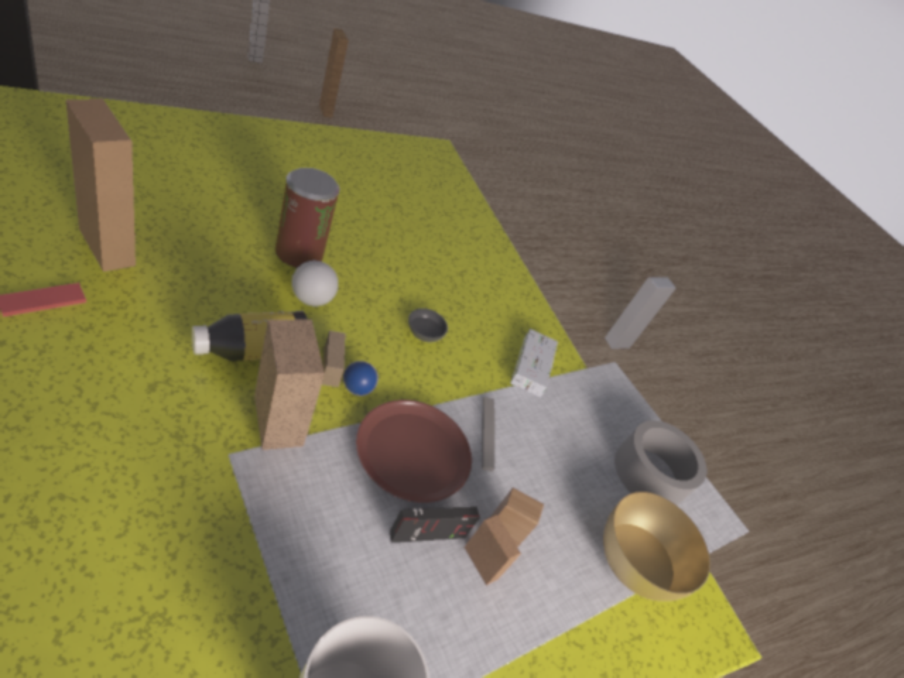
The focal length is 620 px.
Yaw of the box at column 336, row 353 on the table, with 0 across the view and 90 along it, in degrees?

85

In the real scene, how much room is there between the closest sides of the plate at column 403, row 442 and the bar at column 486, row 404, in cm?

1.6

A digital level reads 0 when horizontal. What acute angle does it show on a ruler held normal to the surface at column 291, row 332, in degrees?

90

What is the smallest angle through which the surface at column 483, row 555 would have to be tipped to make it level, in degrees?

90

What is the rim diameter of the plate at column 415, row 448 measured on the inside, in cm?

12.9

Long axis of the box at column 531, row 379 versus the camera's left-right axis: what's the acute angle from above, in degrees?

73

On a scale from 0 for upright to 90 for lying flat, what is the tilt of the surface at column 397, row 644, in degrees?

0

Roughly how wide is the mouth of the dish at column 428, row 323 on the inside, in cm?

5.1

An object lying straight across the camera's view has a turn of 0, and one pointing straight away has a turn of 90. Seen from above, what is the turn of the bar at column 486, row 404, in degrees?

87

